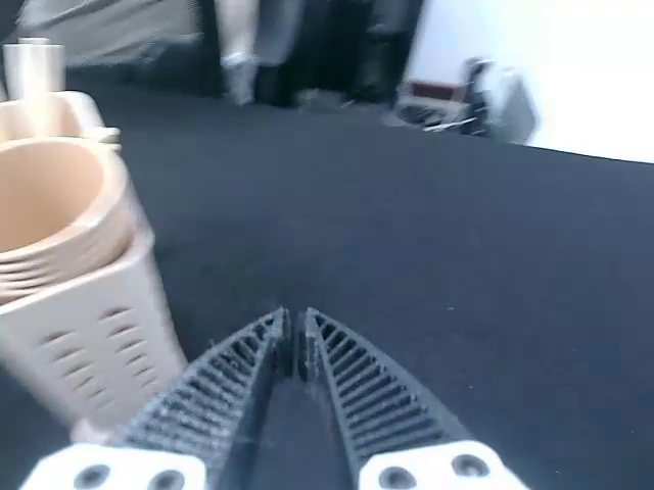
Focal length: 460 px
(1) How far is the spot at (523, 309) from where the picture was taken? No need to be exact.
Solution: 38 cm
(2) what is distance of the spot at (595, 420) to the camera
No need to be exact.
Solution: 32 cm
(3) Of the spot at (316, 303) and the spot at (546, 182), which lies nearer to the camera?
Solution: the spot at (316, 303)
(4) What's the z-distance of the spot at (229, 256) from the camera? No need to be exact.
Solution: 39 cm
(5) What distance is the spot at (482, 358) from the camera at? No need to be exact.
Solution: 35 cm
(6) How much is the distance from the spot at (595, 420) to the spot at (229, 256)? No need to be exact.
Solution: 30 cm
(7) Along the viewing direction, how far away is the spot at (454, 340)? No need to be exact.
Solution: 35 cm
